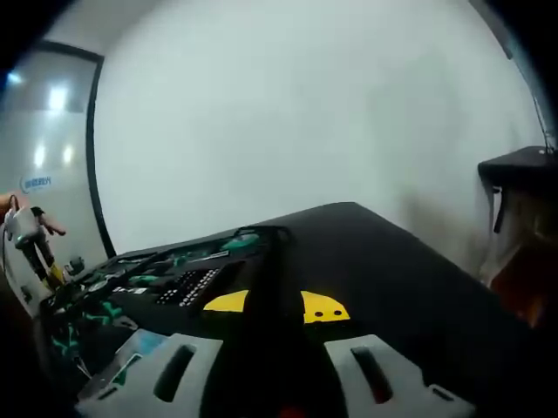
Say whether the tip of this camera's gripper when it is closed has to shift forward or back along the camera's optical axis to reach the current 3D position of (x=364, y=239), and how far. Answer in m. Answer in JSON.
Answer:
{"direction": "forward", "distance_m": 0.080}

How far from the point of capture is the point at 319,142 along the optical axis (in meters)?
0.52

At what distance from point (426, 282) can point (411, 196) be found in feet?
1.78

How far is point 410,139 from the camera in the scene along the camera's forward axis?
46.2cm

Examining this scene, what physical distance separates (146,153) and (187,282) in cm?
68.2

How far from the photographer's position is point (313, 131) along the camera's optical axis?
0.51 meters

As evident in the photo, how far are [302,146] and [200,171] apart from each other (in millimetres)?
353

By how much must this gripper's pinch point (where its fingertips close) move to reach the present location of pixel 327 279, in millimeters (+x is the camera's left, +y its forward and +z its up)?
(-31, 16, -5)

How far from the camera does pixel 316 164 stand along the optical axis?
1.747ft

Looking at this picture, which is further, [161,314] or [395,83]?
[395,83]

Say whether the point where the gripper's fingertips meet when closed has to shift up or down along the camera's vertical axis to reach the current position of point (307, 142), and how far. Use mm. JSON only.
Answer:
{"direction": "up", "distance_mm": 252}

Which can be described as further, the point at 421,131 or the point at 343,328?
the point at 421,131

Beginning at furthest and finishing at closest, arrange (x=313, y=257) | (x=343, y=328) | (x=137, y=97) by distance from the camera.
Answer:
(x=137, y=97) > (x=313, y=257) > (x=343, y=328)

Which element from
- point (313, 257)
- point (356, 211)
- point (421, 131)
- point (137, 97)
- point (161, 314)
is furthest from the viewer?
point (137, 97)

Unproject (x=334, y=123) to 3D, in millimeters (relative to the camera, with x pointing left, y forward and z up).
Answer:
(-173, 496, 257)

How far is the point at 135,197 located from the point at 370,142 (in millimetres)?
954

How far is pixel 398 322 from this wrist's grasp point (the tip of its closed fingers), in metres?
0.08

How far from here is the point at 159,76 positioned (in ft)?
1.72

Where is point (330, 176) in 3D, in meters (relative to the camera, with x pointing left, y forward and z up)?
(-0.159, 0.535, 0.096)

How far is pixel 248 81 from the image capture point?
497 millimetres

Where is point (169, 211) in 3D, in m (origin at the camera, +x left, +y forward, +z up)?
(0.424, 0.638, -0.012)

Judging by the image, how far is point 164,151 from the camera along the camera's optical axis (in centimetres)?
59.1

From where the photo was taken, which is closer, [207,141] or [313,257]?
[313,257]

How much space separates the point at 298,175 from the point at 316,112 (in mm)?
204

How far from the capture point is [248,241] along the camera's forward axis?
28.4cm

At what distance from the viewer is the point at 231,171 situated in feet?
1.88

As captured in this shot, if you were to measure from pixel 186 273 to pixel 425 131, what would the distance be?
0.76 meters
